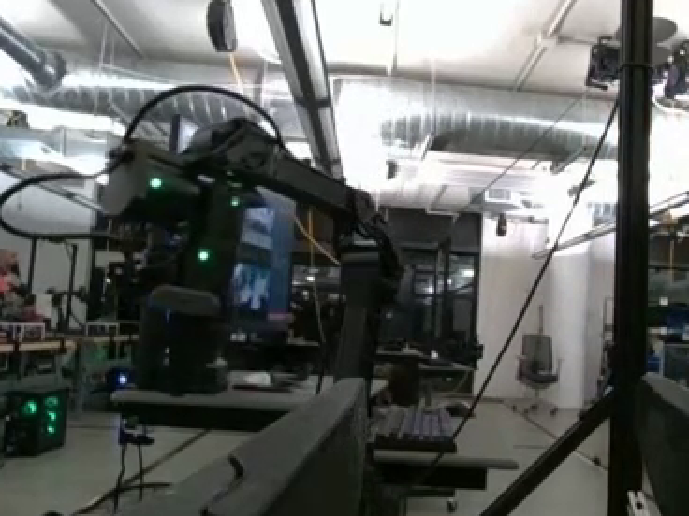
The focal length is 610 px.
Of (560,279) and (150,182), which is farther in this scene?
(560,279)

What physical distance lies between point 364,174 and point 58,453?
3.404m

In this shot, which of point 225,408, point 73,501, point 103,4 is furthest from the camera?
point 103,4

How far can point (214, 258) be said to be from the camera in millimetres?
607

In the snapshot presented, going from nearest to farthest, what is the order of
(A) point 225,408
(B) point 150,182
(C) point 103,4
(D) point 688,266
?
(B) point 150,182 → (A) point 225,408 → (C) point 103,4 → (D) point 688,266

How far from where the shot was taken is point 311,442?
7.9cm

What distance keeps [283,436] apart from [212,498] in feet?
0.055

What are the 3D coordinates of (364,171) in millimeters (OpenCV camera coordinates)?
(210, -811, 5792)

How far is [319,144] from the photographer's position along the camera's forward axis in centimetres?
409.5

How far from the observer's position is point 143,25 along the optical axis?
4.672 m

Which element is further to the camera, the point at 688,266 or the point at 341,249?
the point at 688,266

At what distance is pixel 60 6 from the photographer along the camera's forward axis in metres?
4.571

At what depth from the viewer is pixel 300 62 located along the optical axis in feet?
10.549

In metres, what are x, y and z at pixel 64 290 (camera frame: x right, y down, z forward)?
(-2.499, 0.312, 5.958)

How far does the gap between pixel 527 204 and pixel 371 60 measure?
2.122 m

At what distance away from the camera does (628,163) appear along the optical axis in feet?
2.541

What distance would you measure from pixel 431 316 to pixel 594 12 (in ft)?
9.131

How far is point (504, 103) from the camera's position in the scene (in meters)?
4.774

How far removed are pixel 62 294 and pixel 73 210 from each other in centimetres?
79.0

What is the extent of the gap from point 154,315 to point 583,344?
18.733 ft

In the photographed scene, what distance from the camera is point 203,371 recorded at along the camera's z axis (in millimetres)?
604

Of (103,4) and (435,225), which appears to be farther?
(435,225)

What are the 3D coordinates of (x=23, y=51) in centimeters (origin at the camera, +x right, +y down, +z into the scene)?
(-222.3, -144.9, 475.8)
